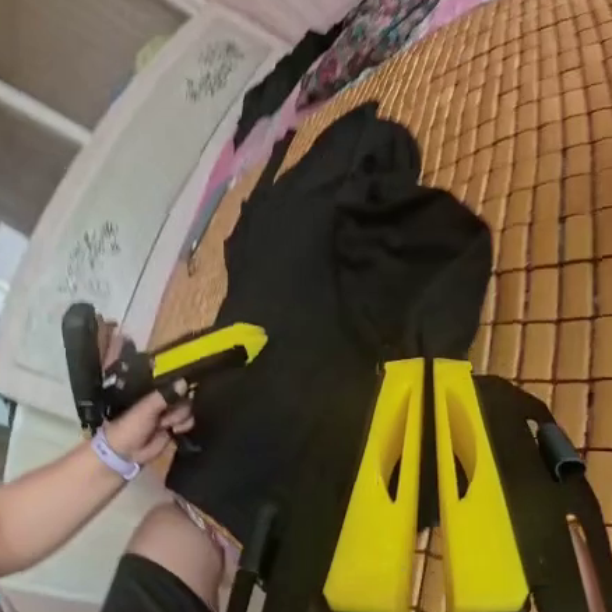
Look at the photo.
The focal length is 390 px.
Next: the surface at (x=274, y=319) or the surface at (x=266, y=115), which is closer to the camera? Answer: The surface at (x=274, y=319).
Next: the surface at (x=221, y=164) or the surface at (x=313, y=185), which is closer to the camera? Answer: The surface at (x=313, y=185).
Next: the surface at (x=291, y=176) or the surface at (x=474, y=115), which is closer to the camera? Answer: The surface at (x=474, y=115).
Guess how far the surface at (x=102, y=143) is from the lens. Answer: Approx. 129.0 cm.
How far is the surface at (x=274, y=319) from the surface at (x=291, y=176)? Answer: Approx. 28.9 cm.
